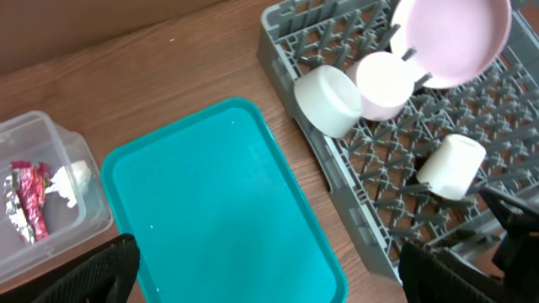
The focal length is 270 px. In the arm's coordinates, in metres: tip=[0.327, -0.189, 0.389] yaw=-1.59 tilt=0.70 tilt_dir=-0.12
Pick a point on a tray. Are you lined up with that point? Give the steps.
Tray: pixel (208, 201)
Spot straight below the gripper: (250, 225)
Gap right in the picture ≈ -0.076 m
Gap up in the picture ≈ 0.041 m
Picture right, in the arm's axes = (cos(yaw), sin(yaw)) = (cos(-1.59), sin(-1.59)) = (-0.019, -1.000)
Picture up, in the arm's axes = (-sin(yaw), cos(yaw)) = (1.000, -0.019)
Move = gap right × picture right + gap up × picture up = -0.076 × (-0.019, -1.000) + 0.041 × (1.000, -0.019) = (0.042, 0.075) m
New position = tip + move = (0.327, -0.189) + (0.042, 0.075) = (0.369, -0.114) m
Distance to move = √(0.042² + 0.075²) = 0.086 m
Lined up (within 0.02 m)? 0.086 ≥ 0.02, so no
